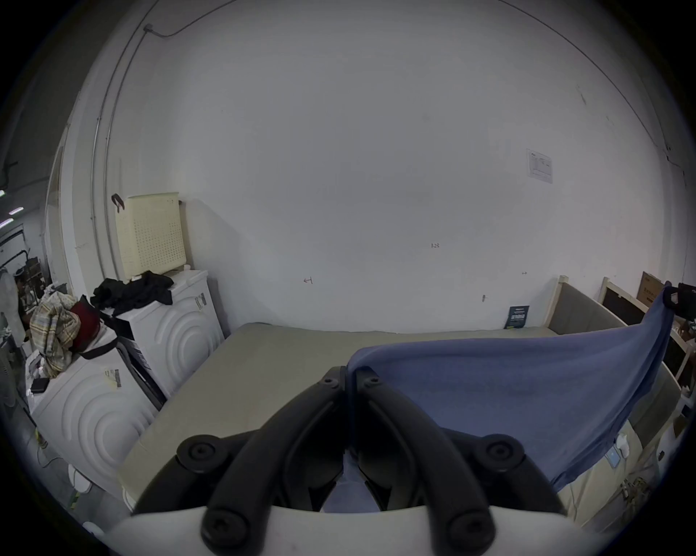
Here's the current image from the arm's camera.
So how far away from us is the spot at pixel (x=221, y=323) in this picture? Round it.
Answer:
around 50 inches
Estimate how far from the lens the spot at pixel (x=242, y=333) is. Round it.
Answer:
around 41 inches
Can you tell me which is farther away, the spot at pixel (x=222, y=279) or the spot at pixel (x=474, y=269)?
Answer:
the spot at pixel (x=222, y=279)
Depth of the spot at pixel (x=464, y=304) minus depth of the spot at pixel (x=448, y=211)? Round it.
Answer:
around 6 inches
distance camera the spot at pixel (x=404, y=403)
Round it.
Answer:
around 3 inches
Give the 3D distance separating the spot at pixel (x=222, y=279) and the spot at pixel (x=448, y=211). Round it.
Answer:
around 53 inches
